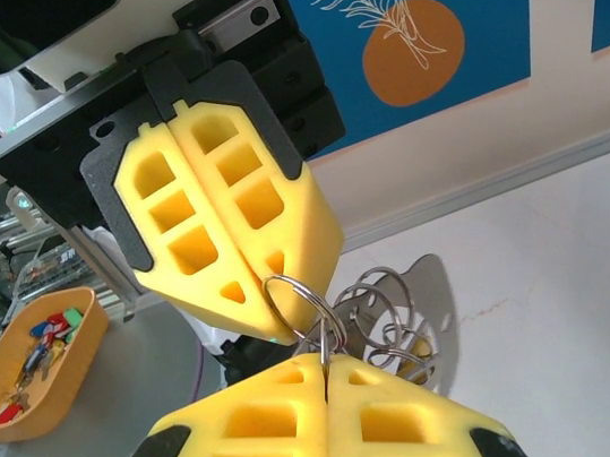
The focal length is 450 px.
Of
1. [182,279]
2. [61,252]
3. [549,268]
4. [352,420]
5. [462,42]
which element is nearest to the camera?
[352,420]

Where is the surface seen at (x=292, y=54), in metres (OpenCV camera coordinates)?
(-0.004, -0.059, 0.149)

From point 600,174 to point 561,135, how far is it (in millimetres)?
152

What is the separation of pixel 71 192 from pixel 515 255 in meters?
0.611

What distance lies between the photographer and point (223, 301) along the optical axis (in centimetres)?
10.4

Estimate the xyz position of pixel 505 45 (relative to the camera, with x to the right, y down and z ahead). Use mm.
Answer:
(315, -288, 677)

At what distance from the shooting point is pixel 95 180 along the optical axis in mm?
117

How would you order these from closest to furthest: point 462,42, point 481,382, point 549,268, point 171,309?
1. point 481,382
2. point 549,268
3. point 462,42
4. point 171,309

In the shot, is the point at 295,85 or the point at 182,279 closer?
the point at 182,279

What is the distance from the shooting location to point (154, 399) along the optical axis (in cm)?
64.3

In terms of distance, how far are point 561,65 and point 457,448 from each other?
2.730 ft

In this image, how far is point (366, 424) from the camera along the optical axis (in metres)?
0.071

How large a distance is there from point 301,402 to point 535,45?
78.6cm

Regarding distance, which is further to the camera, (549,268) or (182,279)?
(549,268)

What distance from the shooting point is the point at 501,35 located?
66.5cm

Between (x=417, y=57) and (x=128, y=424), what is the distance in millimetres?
675

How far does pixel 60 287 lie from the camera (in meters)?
0.899

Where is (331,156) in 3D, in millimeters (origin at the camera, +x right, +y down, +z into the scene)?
(44, -121, 743)

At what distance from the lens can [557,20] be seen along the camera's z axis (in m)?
0.668

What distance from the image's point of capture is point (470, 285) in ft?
2.008

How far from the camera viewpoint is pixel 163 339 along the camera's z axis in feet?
2.377

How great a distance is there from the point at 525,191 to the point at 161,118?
71.4cm
